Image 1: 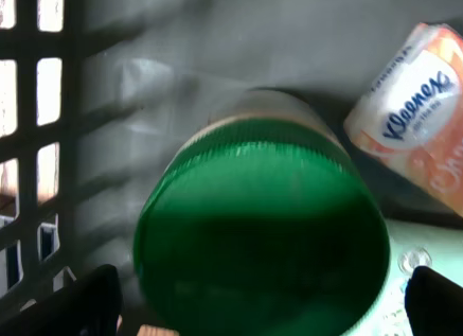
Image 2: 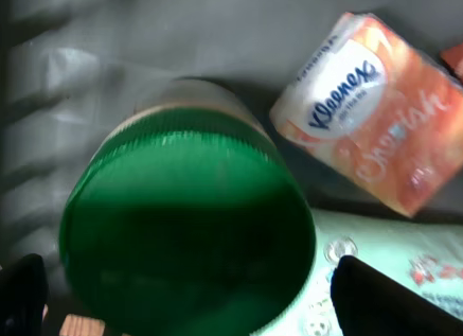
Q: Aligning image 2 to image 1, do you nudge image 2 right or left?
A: right
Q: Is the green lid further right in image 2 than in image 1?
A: no
